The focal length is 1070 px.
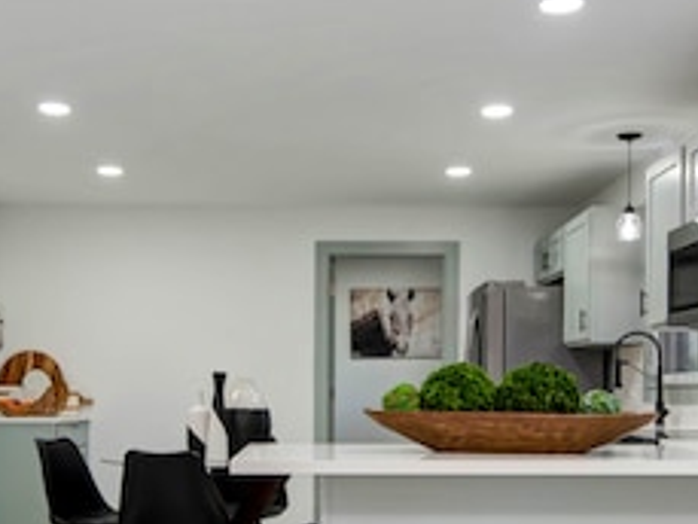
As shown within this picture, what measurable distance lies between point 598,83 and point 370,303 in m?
3.32

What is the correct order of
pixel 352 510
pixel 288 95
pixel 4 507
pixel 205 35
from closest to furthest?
pixel 352 510, pixel 205 35, pixel 288 95, pixel 4 507

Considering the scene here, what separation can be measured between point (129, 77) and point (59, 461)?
5.53ft

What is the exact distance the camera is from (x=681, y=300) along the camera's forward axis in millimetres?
4155

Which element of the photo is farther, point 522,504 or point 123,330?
point 123,330

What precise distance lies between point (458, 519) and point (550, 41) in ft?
7.32

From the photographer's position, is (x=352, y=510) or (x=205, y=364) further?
(x=205, y=364)

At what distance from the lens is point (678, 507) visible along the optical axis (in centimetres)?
233

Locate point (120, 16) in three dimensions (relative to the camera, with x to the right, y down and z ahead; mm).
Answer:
(-777, -820, 3819)

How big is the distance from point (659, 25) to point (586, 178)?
8.15 feet

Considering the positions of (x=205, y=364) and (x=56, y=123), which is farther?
(x=205, y=364)

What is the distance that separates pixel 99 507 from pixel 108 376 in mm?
2464

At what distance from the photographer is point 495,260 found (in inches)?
286

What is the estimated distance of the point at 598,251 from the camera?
5.44 m

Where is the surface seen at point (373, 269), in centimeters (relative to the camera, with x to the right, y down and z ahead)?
(18, 7, 757)

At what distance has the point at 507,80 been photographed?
4.49 metres

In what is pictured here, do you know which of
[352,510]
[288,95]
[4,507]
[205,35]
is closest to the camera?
[352,510]

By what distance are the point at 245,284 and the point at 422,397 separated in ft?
16.3

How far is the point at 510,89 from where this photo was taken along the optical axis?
15.1 ft

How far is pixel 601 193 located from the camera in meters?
6.60

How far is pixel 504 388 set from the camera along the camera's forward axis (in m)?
2.44

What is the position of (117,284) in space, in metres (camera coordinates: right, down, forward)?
(-1.56, 0.18, 7.31)

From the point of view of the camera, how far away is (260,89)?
4.63 m
